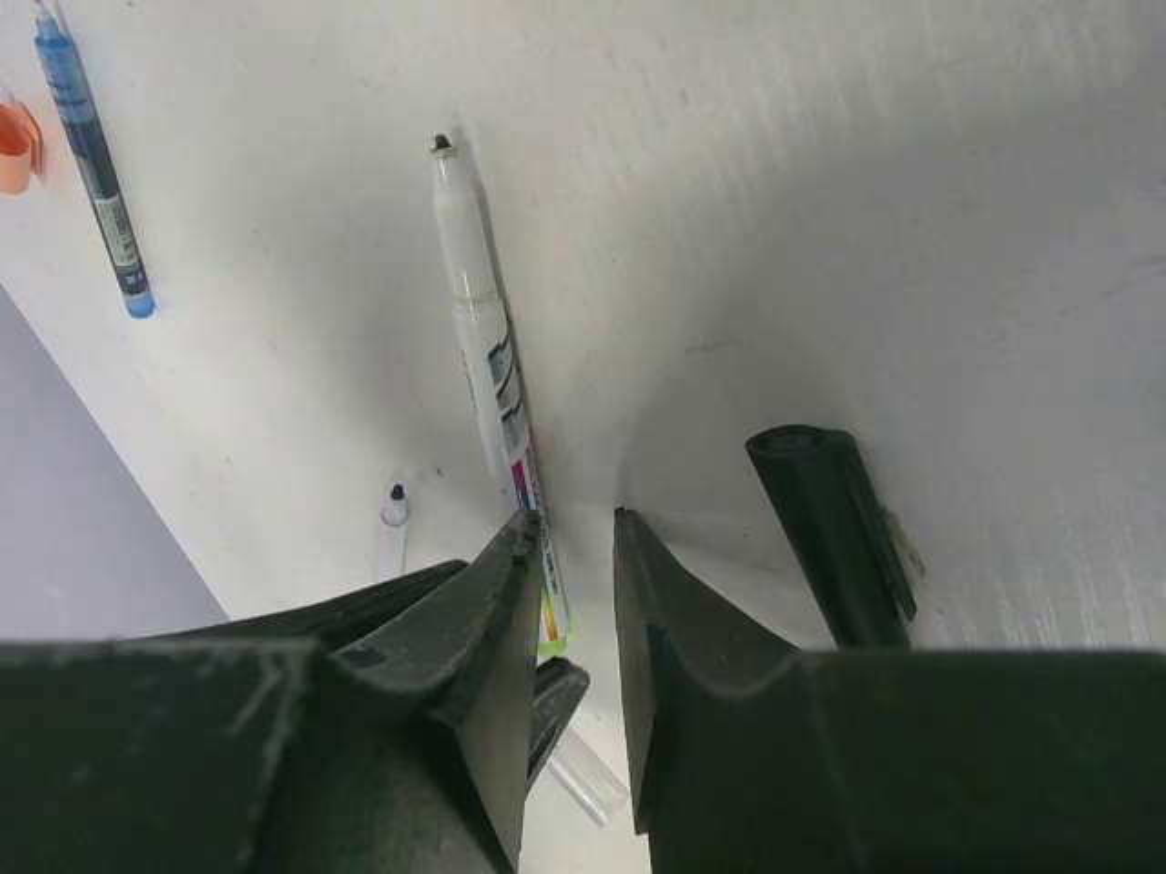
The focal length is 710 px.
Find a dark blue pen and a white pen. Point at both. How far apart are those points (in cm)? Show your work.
Dark blue pen: at (55, 46), depth ≈ 21.4 cm
White pen: at (480, 314), depth ≈ 14.1 cm
Gap across the image ≈ 16.9 cm
Depth gap = 21.4 - 14.1 = 7.3 cm
Straight-line distance = √(gap across the image² + depth gap²) = √(16.9² + 7.3²) = 18.4 cm
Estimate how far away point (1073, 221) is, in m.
0.073
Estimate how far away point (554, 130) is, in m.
0.112
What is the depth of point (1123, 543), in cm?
8.6
